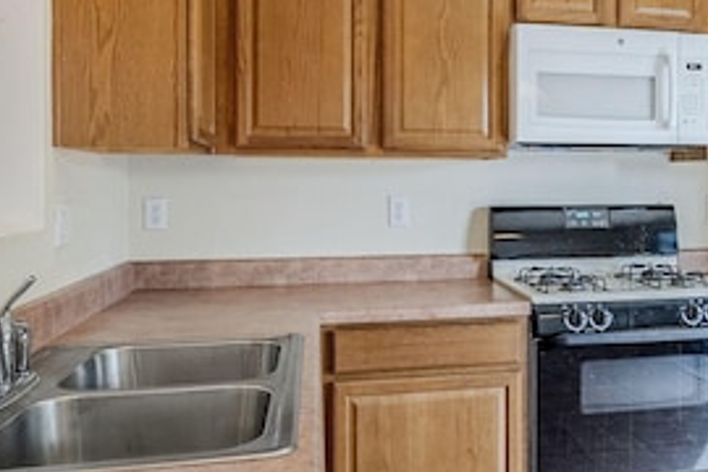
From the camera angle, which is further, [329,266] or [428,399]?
[329,266]

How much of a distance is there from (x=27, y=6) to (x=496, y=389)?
1559 millimetres

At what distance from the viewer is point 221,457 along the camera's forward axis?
1.15 m

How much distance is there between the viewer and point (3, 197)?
1.89 m

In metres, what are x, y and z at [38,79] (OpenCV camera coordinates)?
(-0.68, -0.36, 1.87)

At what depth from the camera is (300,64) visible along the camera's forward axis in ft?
8.03

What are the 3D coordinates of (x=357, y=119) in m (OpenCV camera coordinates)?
(0.03, -0.38, 2.48)

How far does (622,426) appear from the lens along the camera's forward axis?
7.55ft

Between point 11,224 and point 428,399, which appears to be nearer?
point 11,224

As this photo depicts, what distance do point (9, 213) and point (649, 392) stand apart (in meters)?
1.79

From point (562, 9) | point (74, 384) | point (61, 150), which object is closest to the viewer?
point (74, 384)

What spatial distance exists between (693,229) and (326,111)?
60.1 inches

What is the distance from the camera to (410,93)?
2467 mm

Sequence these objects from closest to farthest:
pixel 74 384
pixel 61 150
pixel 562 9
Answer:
1. pixel 74 384
2. pixel 61 150
3. pixel 562 9

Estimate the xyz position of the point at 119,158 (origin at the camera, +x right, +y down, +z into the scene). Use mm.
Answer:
(-736, -265, 2722)

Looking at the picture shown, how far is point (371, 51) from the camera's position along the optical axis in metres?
2.46

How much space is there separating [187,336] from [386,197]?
1053 millimetres

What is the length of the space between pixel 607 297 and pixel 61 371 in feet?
4.75

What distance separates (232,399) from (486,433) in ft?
3.32

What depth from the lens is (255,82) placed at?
2.45 meters

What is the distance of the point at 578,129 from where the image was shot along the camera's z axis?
2450 mm

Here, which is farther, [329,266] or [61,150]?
[329,266]

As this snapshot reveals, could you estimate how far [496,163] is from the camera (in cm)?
280
